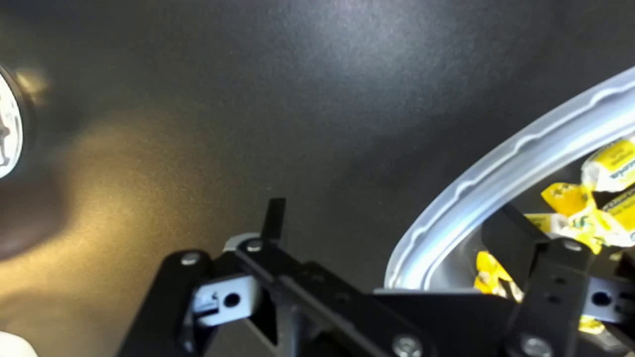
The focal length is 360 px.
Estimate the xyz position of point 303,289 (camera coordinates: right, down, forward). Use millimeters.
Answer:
(-4, 27, 88)

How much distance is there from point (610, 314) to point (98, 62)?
289 mm

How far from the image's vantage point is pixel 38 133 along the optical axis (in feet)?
0.879

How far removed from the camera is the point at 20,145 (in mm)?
272

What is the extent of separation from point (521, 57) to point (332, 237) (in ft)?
0.424

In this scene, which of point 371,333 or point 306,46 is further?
point 306,46

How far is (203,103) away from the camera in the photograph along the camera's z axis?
21.8cm

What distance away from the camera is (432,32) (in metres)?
0.170

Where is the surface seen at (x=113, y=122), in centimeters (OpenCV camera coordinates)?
(-13.7, -3.9, 24.3)

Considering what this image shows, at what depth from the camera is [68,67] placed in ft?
0.803

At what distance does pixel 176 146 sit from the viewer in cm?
23.1

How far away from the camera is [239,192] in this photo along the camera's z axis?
224 mm

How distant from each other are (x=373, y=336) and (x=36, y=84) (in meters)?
0.297

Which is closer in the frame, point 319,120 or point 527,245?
point 527,245

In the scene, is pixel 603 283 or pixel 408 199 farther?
pixel 408 199

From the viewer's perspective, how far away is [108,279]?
27.8 cm

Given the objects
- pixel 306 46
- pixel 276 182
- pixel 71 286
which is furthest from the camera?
pixel 71 286

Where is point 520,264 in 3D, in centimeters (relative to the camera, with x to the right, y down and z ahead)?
(7.3, 3.1, 13.2)

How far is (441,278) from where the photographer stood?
196mm

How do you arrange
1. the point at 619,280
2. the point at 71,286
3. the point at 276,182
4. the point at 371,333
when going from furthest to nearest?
1. the point at 71,286
2. the point at 276,182
3. the point at 619,280
4. the point at 371,333

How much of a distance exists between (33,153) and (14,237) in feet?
0.272

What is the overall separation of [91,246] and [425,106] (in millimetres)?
261
